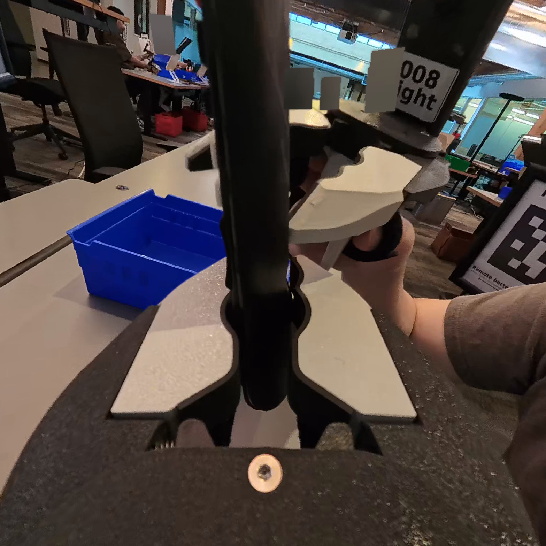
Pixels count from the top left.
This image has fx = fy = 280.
- How far from the camera would you say pixel <431, 116> is, in mm?
- 176 mm
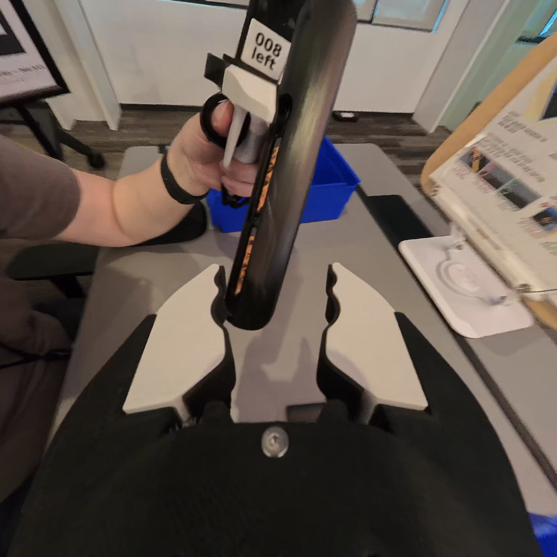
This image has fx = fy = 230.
- How far from the camera would you say pixel <212, 472> is, in mm?
- 46 mm
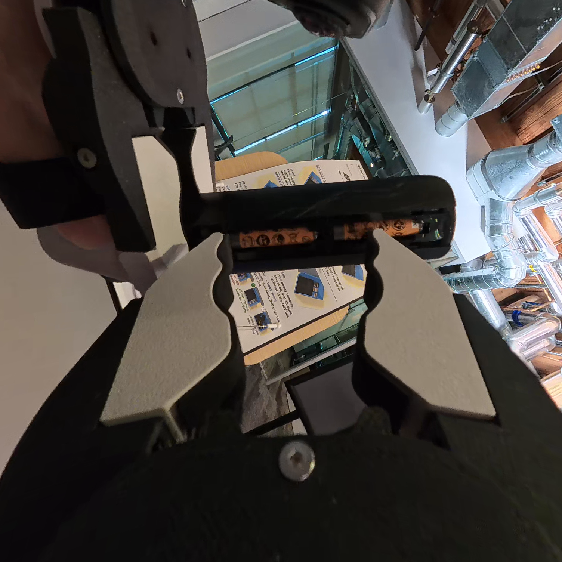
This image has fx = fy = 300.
- How far from the camera would you say pixel <499, 184> is, in mm?
- 2300 mm
